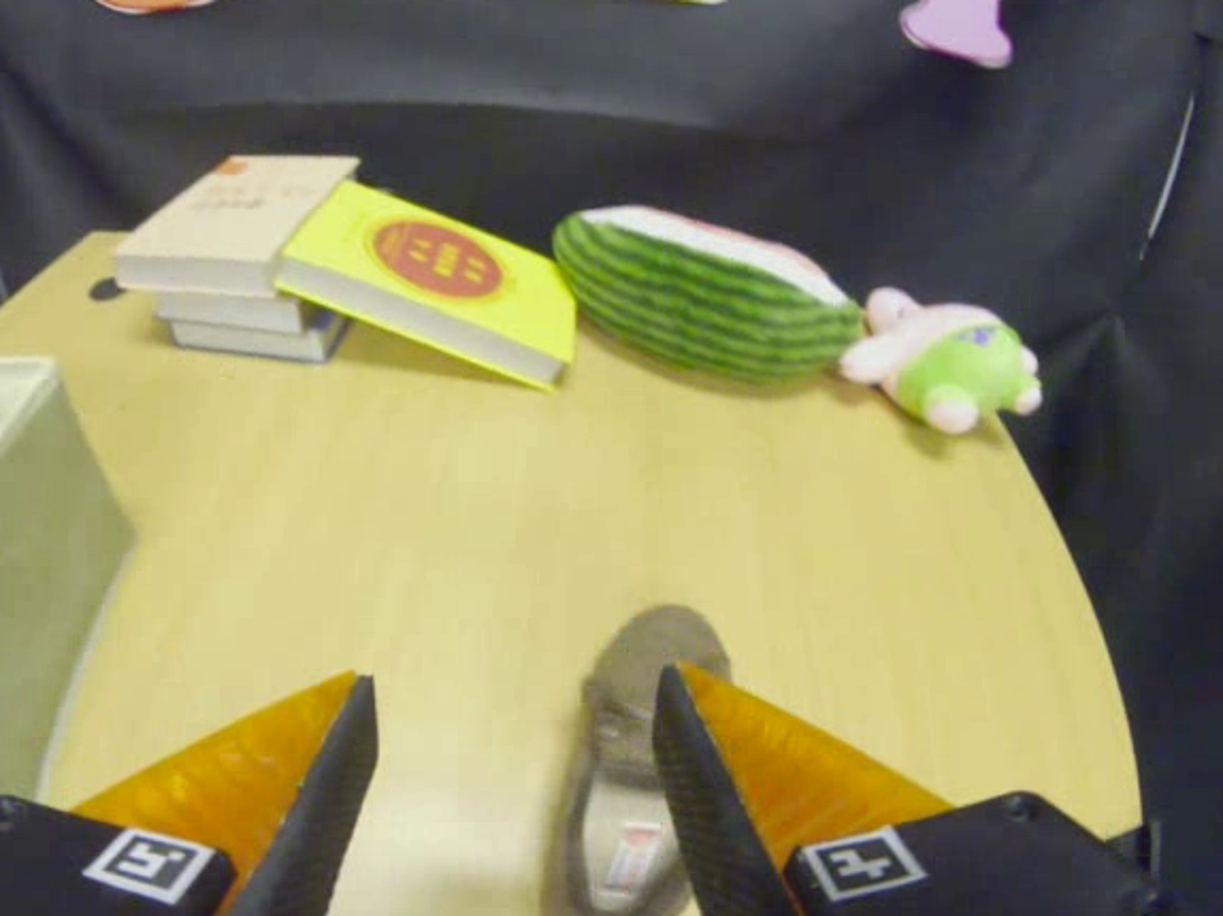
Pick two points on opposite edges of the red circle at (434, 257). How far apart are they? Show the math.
Physical span ≈ 12.7 cm
Opposite edges: (374, 238), (501, 280)
Span in the image = √((501 - 374)² + (280 - 238)²) = 134 px
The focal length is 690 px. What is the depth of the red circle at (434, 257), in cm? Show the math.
Distance from the camera = focal length × physical span / span in the image = 690 × 12.7 / 134 = 65.4 cm
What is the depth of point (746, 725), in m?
0.115
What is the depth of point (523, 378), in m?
0.598
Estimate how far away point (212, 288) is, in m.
0.554
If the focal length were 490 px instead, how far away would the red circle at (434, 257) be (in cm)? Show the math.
Distance from the camera = focal length × physical span / span in the image = 490 × 12.7 / 134 = 46.4 cm
